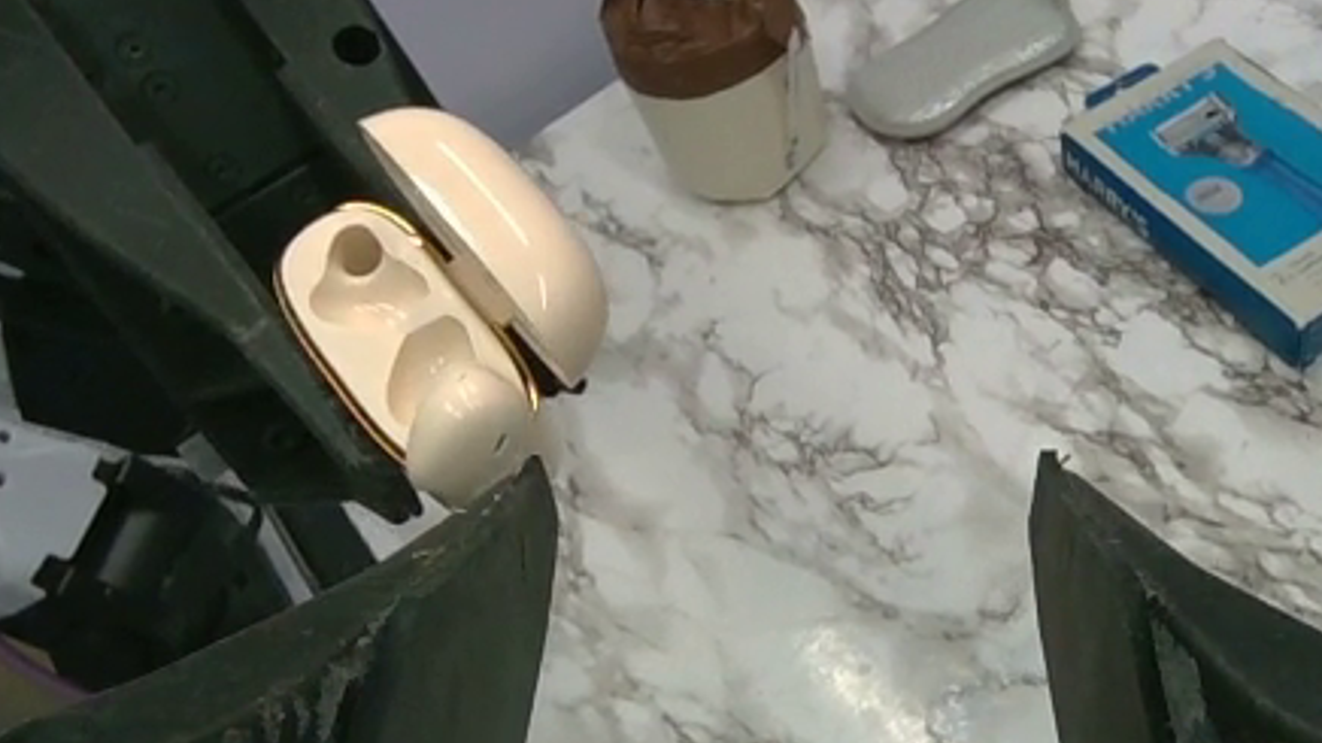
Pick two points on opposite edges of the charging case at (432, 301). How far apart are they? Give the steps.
Actual size ≈ 4.2 cm
Edge pixels: (336, 386), (547, 200)
Size in the image = √((547 - 336)² + (386 - 200)²) = 281 px
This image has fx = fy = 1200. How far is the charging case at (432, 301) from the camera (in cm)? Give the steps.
Distance = focal length · actual size / size in the image = 1200 · 4.2 / 281 = 17.9 cm
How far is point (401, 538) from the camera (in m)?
0.63
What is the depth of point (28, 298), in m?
0.32
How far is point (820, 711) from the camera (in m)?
0.52
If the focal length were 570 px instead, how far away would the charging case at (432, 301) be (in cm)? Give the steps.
Distance = focal length · actual size / size in the image = 570 · 4.2 / 281 = 8.5 cm
